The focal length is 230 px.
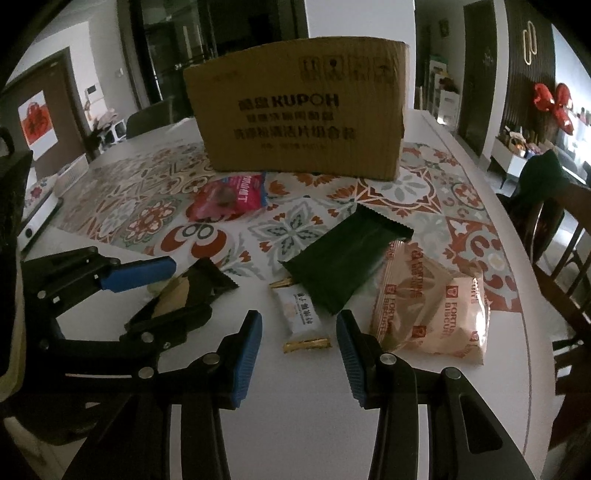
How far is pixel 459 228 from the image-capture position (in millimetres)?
169

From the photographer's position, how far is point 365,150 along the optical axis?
0.200 m

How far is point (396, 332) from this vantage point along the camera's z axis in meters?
0.100

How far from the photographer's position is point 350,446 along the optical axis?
8.2 centimetres

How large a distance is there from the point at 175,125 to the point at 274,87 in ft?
2.225

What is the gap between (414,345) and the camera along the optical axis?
0.309 feet

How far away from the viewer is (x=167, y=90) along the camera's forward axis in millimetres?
1298

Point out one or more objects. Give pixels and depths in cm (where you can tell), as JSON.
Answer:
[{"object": "dark green flat foil packet", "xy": [343, 266], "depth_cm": 14.4}, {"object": "beige fortune biscuit bag", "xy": [428, 306], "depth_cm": 9.3}, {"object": "white tray", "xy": [40, 221]}, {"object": "dark wooden chair", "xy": [574, 204]}]

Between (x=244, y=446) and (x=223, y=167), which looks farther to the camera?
(x=223, y=167)

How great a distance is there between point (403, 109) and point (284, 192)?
5.61 inches

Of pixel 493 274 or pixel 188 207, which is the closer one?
pixel 493 274

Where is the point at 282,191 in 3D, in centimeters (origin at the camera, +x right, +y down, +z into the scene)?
(-1.8, -6.5, 22.7)

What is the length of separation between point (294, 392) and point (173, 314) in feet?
0.255

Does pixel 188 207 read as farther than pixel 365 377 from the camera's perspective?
Yes

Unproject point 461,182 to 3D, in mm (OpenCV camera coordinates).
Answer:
(198, -88, 217)

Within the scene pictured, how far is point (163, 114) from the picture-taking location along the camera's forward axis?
67.7cm

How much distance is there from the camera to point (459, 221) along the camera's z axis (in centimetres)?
17.5

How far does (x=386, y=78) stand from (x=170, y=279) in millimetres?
238
